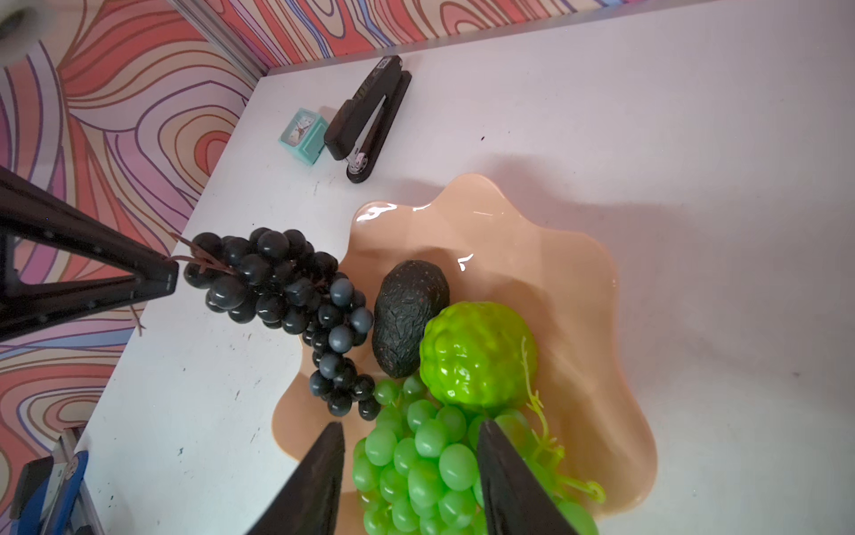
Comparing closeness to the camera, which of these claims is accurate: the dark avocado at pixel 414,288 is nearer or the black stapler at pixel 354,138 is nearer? the dark avocado is nearer
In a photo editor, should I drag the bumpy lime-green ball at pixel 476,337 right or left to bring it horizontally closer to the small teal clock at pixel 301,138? left
